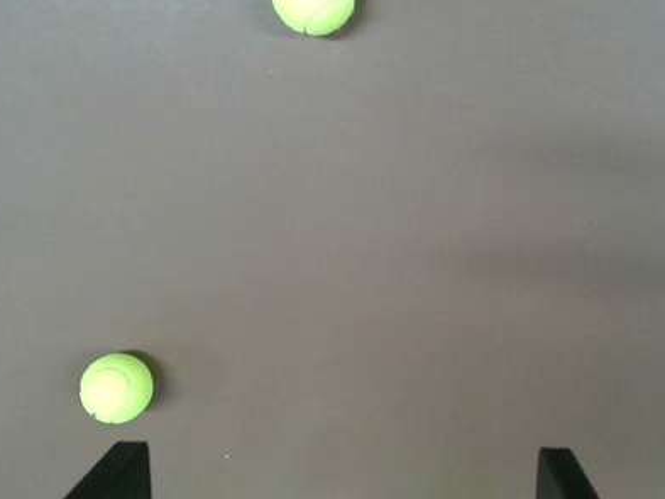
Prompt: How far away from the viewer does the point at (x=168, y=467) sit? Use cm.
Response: 73.7 cm

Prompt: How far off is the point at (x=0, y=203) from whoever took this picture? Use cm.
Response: 66.6 cm

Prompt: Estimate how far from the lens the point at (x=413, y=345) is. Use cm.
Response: 66.2 cm

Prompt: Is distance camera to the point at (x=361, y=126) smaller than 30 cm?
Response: no

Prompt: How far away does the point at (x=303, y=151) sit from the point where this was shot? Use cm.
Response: 61.7 cm

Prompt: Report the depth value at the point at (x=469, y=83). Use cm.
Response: 58.1 cm

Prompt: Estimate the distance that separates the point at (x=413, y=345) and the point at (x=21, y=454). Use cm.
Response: 45.3 cm

